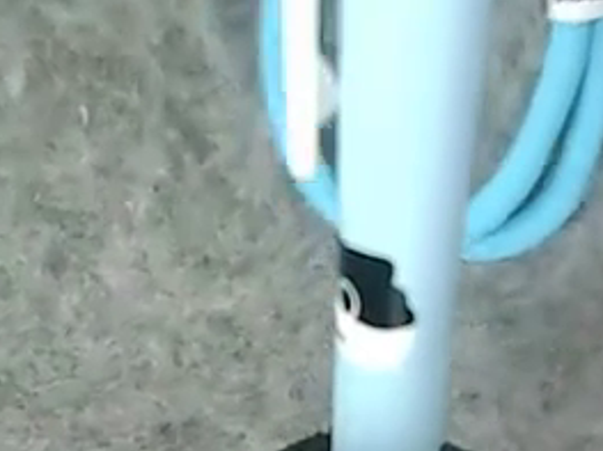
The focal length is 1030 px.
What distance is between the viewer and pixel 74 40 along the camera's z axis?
0.161 meters

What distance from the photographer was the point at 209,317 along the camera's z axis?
173 mm

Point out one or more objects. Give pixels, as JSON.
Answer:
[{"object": "light blue pen", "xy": [400, 106]}, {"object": "looped blue cord", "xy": [546, 138]}]

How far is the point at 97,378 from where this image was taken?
0.179m

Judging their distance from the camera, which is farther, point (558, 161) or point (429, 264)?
point (558, 161)

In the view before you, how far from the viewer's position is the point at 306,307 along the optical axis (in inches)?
6.71

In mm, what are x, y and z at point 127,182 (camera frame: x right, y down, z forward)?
(-27, -6, 167)

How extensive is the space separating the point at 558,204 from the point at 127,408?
8.1cm

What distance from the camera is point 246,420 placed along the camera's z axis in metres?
0.179

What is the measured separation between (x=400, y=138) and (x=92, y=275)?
88 mm

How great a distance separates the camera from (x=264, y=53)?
0.156 meters

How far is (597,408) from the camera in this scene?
0.170m

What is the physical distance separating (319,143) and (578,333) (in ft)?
0.173

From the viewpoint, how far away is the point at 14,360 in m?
0.180

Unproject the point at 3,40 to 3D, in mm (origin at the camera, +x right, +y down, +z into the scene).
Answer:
(-43, -27, 162)

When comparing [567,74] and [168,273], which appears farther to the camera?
[168,273]

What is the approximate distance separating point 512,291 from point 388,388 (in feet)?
0.189
